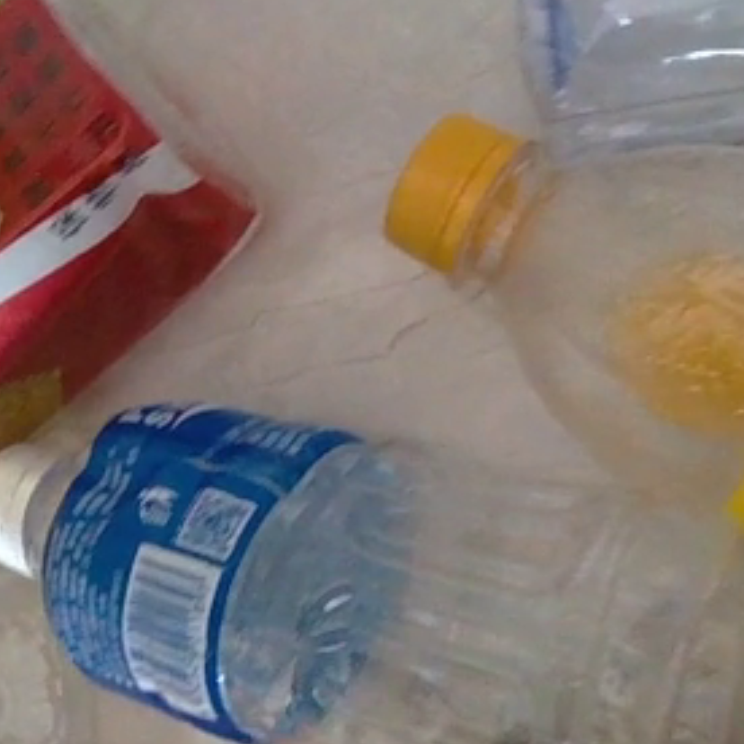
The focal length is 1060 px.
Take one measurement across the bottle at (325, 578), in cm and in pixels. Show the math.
Physical span ≈ 15.5 cm
Edge pixels: (4, 453), (723, 733)
Apparent span = √((723 − 4)² + (733 − 453)²) = 772 px
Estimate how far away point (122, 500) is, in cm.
20.3
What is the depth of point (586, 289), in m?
0.186
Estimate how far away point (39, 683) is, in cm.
25.1
